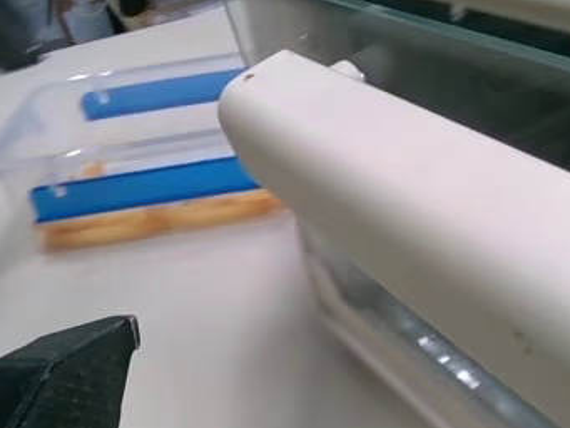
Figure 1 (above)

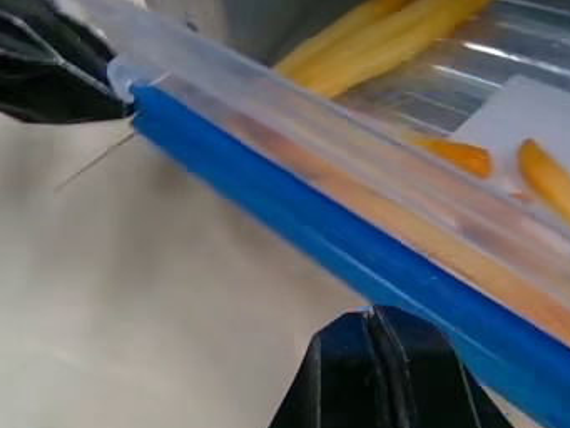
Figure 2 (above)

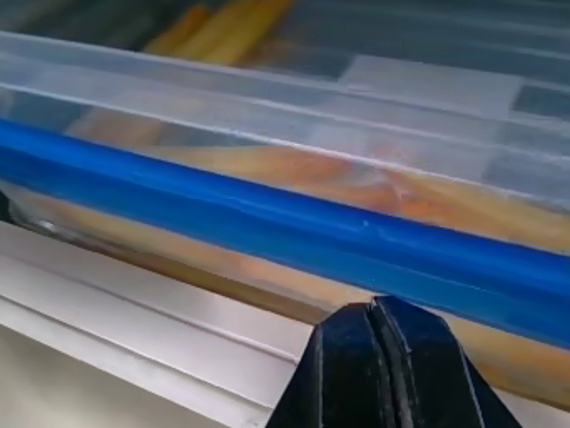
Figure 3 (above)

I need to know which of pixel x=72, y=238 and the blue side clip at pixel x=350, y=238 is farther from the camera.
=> Pixel x=72, y=238.
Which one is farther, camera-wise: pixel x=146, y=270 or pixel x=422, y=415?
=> Pixel x=146, y=270.
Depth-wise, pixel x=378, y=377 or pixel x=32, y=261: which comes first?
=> Pixel x=378, y=377.
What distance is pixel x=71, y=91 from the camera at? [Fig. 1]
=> About 48.0 centimetres.
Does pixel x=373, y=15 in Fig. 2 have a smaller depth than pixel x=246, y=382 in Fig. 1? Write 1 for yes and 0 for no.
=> 1
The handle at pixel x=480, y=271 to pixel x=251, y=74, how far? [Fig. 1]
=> About 8.8 centimetres.
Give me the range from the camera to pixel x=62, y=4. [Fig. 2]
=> About 15.9 centimetres.
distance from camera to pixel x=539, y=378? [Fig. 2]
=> About 9.5 centimetres.
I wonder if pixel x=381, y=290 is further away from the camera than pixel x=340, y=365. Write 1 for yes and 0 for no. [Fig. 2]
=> 1
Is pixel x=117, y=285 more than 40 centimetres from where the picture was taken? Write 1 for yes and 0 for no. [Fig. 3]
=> 0
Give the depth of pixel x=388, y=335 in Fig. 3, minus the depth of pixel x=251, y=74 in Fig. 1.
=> -7.1 centimetres.
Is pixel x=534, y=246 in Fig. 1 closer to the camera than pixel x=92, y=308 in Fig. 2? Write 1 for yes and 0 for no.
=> 1
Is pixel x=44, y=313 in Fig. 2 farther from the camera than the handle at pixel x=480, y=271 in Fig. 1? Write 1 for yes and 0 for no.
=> 1
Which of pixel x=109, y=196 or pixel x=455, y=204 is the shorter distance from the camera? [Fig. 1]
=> Pixel x=455, y=204.
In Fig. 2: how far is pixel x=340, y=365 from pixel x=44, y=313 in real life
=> About 16.0 centimetres.
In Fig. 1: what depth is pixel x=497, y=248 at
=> About 8.5 centimetres.
